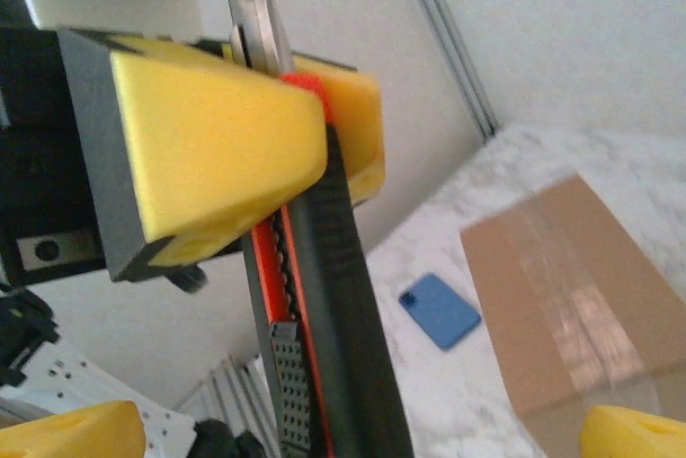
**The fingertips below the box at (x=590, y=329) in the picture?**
Yes.

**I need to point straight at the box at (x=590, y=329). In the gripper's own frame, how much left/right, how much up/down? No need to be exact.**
168mm to the right, 114mm down.

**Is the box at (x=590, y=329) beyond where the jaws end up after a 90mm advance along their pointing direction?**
Yes.

